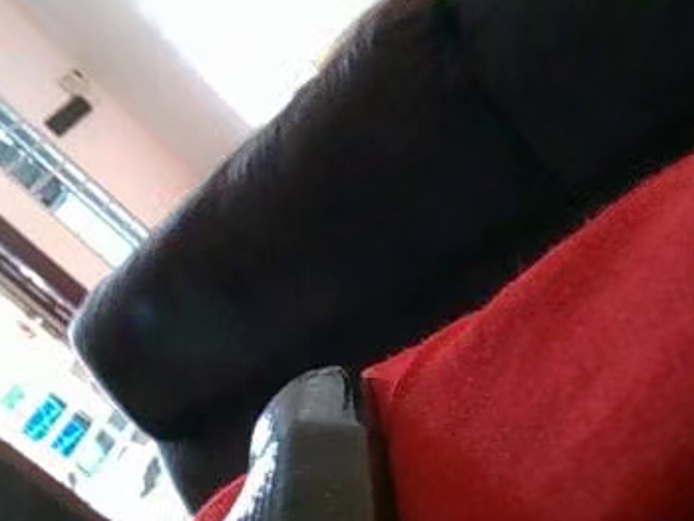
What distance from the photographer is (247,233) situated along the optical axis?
801 mm

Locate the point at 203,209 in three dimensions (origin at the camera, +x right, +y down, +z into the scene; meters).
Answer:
(-0.147, -0.051, 0.837)

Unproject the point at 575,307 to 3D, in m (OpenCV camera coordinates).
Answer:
(0.019, 0.004, 0.066)

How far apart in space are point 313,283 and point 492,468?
2.392ft

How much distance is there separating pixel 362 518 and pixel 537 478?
0.01m

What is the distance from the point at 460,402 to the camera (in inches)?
2.66

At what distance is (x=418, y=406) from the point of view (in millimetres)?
70

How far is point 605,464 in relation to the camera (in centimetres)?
5.6

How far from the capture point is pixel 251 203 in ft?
2.61

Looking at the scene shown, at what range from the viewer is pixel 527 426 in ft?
0.20

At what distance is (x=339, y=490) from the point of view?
5.9cm

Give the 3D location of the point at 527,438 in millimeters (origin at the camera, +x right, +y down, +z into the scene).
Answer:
(14, 13, 61)

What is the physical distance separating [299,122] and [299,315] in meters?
0.18

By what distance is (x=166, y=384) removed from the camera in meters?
0.92

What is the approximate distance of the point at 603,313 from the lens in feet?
0.21

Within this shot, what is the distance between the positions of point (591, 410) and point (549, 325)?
10mm
